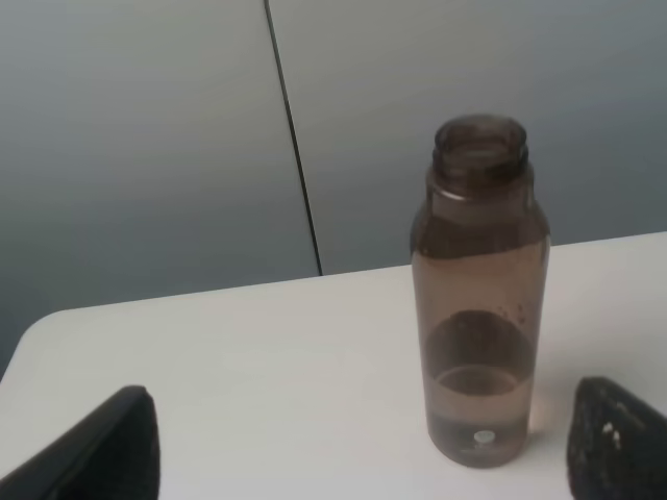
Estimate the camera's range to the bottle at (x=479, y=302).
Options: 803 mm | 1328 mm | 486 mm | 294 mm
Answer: 294 mm
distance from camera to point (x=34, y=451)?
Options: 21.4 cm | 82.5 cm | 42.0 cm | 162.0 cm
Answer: 42.0 cm
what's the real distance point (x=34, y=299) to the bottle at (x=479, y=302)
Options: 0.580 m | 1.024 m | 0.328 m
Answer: 0.580 m
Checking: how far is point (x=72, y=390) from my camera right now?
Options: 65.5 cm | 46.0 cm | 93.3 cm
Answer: 46.0 cm
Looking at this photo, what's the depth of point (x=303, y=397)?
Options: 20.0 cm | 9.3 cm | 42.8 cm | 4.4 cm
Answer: 42.8 cm
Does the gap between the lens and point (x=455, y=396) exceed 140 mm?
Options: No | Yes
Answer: Yes
